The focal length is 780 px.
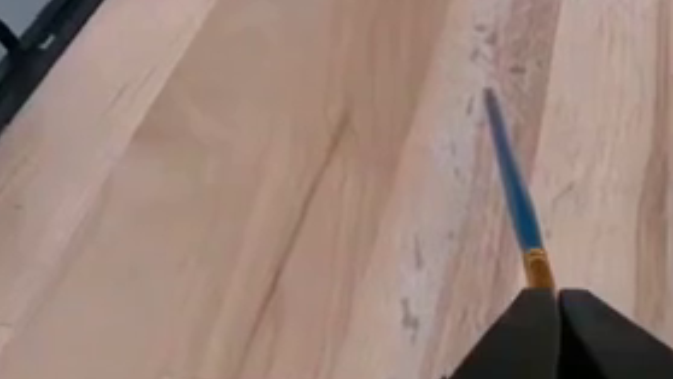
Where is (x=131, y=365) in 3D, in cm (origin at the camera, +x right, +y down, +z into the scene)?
(-5.6, 5.0, 23.4)

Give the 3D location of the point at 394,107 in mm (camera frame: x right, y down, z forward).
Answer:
(22, -31, 292)

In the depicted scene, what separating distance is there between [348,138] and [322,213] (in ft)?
0.113

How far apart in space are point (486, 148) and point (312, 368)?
0.333 ft

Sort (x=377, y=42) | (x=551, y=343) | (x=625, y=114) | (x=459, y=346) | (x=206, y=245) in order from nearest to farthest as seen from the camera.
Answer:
(x=551, y=343)
(x=459, y=346)
(x=206, y=245)
(x=625, y=114)
(x=377, y=42)

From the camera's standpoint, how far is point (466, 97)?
294 mm

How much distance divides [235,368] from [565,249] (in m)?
0.108

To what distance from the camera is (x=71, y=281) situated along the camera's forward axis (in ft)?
0.834

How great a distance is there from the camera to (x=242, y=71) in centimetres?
31.0

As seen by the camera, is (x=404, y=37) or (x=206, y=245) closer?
(x=206, y=245)

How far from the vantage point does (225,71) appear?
0.310 metres

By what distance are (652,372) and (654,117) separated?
23.1cm

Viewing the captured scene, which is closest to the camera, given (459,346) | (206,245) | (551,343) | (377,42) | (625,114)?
(551,343)

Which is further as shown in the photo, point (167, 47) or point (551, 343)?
point (167, 47)

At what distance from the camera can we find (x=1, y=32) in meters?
0.321

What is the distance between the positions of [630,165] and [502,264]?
65mm

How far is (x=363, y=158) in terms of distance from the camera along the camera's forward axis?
0.911ft

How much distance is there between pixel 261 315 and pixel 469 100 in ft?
0.373

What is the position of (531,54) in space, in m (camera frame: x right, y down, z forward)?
(0.079, -0.055, 0.307)

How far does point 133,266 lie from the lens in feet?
0.839

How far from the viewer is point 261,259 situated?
0.254 m

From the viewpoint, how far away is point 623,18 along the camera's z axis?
0.319 meters

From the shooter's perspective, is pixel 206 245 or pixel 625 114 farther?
pixel 625 114
